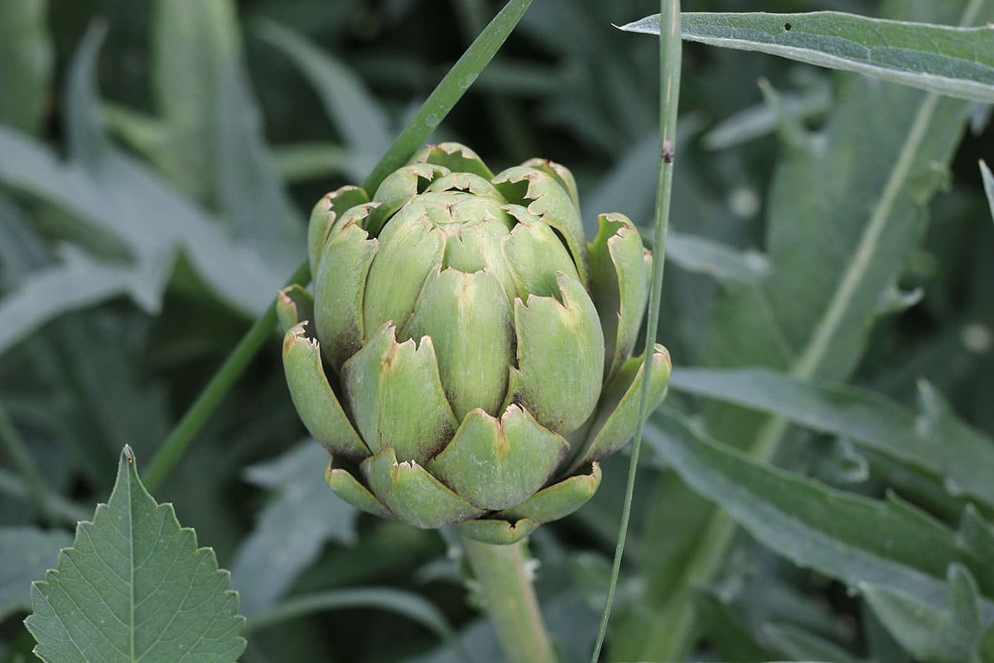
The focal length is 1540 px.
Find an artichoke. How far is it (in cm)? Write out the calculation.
Position in the image: (468, 343)
Edge pixels: (444, 143), (489, 539)
Span in the image = √((489 − 444)² + (539 − 143)²) = 399 px
Actual span ≈ 9.5 cm
Distance = focal length × actual span / span in the image = 1540 × 9.5 / 399 = 36.7 cm
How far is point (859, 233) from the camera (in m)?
0.530
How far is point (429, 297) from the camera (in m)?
0.361
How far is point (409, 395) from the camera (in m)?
0.358
